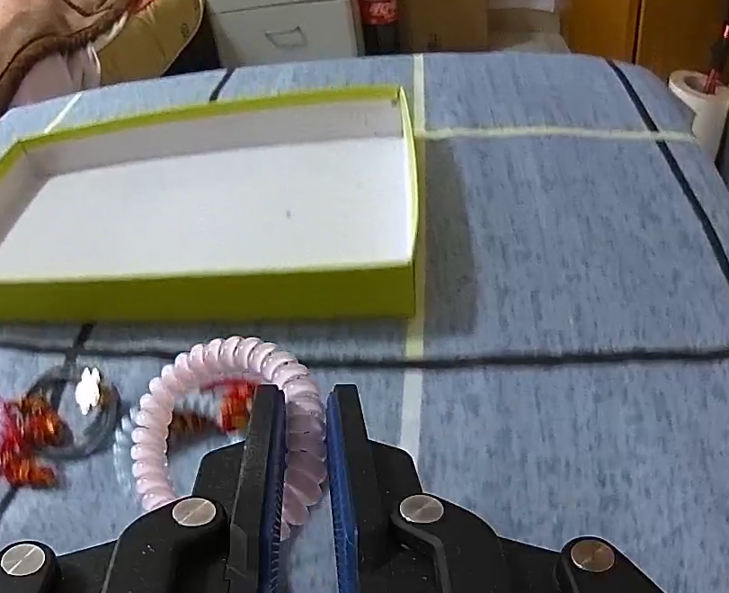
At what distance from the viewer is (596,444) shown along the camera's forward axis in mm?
183

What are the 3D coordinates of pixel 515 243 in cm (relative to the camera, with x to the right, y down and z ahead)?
(7.2, -2.4, 25.6)

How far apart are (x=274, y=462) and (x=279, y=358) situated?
0.157 ft

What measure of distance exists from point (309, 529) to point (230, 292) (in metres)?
0.100

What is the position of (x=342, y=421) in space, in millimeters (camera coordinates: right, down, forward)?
(-4, 23, 102)

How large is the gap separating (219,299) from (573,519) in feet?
0.528

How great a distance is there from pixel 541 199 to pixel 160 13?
1159 mm

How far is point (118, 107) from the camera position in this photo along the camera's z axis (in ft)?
1.339

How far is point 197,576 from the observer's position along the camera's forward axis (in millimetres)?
65

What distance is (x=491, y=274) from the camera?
0.801ft

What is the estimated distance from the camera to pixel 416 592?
0.065 meters

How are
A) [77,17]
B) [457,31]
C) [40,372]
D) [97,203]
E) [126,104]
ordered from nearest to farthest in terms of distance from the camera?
[40,372]
[97,203]
[126,104]
[77,17]
[457,31]

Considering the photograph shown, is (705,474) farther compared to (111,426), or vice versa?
(111,426)

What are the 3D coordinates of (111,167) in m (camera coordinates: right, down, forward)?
(-0.172, -0.087, 0.342)

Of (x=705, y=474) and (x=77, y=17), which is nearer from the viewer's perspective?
(x=705, y=474)

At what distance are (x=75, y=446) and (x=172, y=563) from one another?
163 mm

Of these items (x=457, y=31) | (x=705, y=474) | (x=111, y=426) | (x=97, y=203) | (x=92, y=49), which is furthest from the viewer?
(x=457, y=31)

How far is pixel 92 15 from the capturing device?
1023 millimetres

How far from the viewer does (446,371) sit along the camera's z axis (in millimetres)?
212

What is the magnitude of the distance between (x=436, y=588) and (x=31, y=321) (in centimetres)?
25.7

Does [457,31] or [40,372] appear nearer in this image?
[40,372]

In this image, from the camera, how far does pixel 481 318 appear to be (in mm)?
228

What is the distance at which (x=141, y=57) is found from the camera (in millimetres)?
1054
